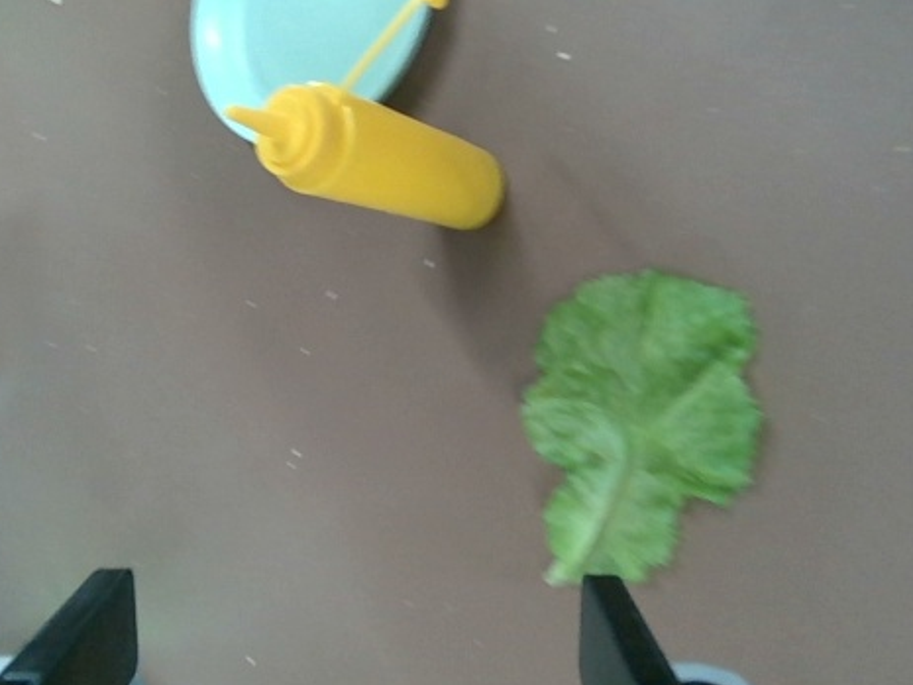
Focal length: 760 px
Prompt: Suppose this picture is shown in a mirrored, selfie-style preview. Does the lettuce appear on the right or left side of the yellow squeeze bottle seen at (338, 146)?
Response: Left

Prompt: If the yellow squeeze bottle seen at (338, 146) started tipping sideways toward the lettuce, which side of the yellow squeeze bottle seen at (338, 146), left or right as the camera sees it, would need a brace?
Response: Right

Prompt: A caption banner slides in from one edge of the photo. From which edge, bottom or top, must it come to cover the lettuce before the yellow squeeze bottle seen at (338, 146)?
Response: Bottom

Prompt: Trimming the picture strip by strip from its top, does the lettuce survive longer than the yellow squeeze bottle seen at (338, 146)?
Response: Yes

